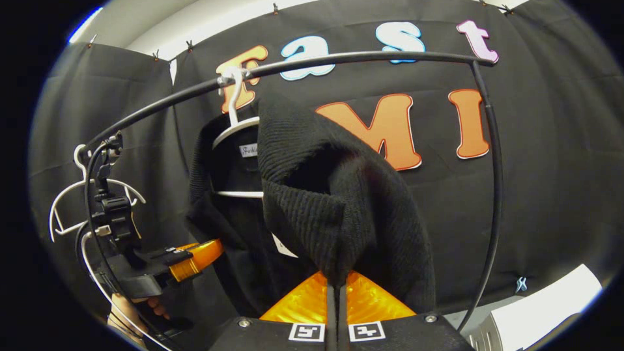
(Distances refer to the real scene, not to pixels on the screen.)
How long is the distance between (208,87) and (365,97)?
644 millimetres

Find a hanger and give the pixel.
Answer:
(75,197)

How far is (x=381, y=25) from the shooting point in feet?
2.16

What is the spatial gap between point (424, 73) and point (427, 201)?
60.4 cm

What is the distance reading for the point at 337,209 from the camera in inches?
4.70

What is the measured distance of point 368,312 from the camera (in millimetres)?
79

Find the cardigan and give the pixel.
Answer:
(329, 191)

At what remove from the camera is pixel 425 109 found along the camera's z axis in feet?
2.26

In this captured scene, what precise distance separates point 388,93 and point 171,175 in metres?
1.13

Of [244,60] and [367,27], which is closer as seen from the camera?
[367,27]

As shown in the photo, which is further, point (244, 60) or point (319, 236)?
point (244, 60)

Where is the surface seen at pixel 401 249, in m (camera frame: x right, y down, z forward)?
(0.064, 0.062, 0.133)

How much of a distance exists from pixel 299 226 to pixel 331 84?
2.649 feet

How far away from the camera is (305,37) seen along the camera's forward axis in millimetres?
771

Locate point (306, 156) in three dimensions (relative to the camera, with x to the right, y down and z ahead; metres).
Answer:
(-0.004, -0.015, 0.145)

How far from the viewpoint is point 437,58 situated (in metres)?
0.25

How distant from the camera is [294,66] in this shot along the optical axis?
0.859ft

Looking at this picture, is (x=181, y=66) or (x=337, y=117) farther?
(x=181, y=66)

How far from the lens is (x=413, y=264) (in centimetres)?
13.0
